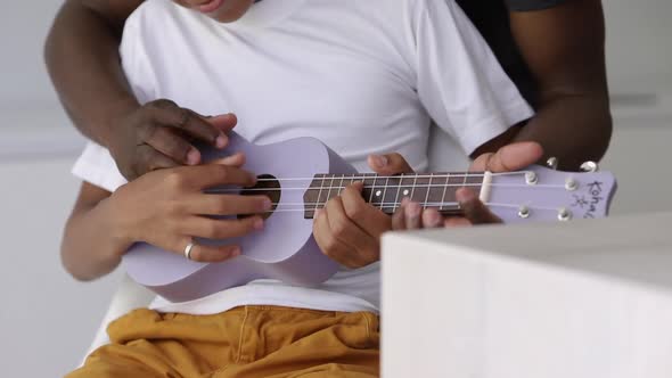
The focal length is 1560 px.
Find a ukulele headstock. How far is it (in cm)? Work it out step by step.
Pixel: (551, 194)
Edge pixels: (485, 198), (615, 190)
Span in pixels = √((615 − 485)² + (198 − 190)²) = 130 px
Physical span ≈ 12.0 cm
Depth = focal length × physical span / span in pixels = 1560 × 12.0 / 130 = 144.0 cm
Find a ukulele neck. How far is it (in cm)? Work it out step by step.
Pixel: (396, 190)
Edge pixels: (305, 192), (488, 186)
Span in pixels = √((488 − 305)² + (192 − 186)²) = 183 px
Physical span ≈ 18.7 cm
Depth = focal length × physical span / span in pixels = 1560 × 18.7 / 183 = 159.4 cm
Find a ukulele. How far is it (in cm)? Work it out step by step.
Pixel: (325, 183)
Edge pixels: (123, 259), (608, 173)
Span in pixels = √((608 − 123)² + (259 − 173)²) = 493 px
Physical span ≈ 54.5 cm
Depth = focal length × physical span / span in pixels = 1560 × 54.5 / 493 = 172.5 cm
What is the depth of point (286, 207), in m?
1.739
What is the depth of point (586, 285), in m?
1.134
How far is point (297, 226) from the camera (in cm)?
172.4
